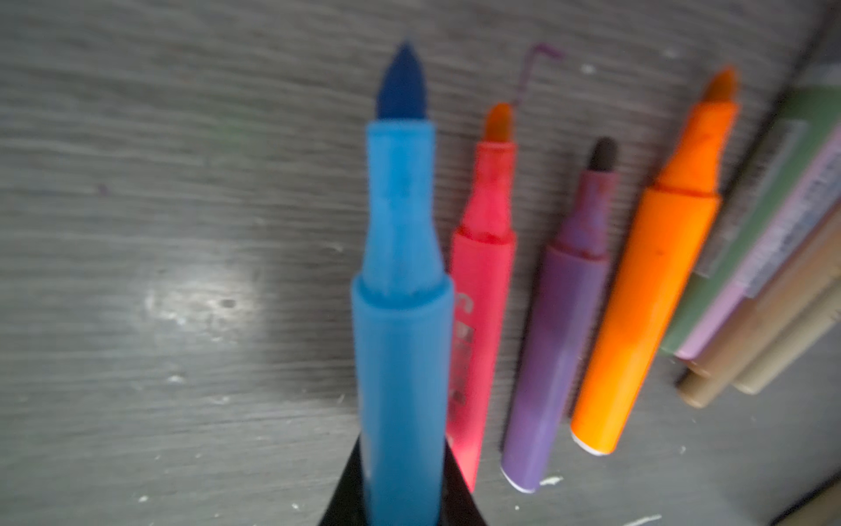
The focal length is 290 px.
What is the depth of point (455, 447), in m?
0.094
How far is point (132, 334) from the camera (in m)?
0.073
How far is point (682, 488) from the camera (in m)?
0.184
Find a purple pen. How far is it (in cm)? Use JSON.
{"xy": [574, 271], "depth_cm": 7.8}
